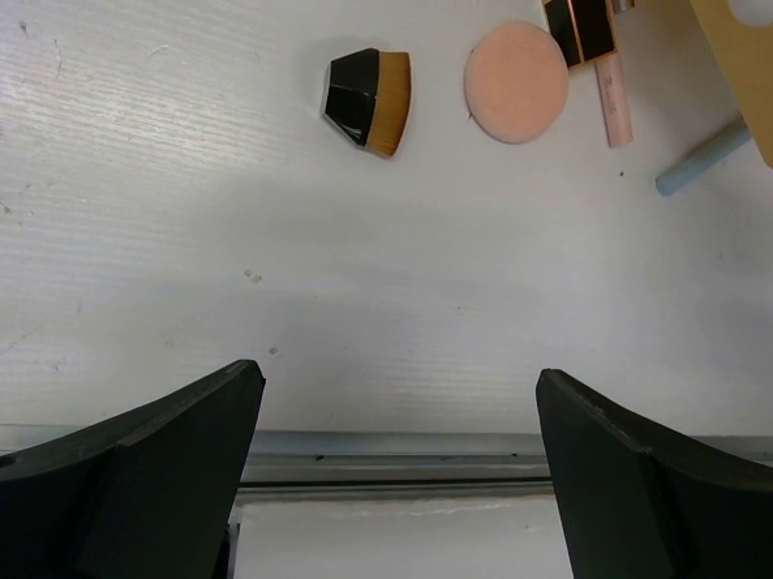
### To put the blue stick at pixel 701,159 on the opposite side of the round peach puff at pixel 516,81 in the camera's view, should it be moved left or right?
Left

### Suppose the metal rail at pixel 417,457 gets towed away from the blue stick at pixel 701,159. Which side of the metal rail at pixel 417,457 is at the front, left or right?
Left

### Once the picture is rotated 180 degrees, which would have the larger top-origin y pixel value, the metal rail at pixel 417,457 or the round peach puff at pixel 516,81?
The round peach puff

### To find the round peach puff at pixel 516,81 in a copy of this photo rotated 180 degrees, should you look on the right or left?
Left

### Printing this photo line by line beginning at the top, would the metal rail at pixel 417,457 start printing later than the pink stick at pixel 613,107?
Yes

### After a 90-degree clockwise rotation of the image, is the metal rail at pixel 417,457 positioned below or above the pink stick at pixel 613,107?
Above

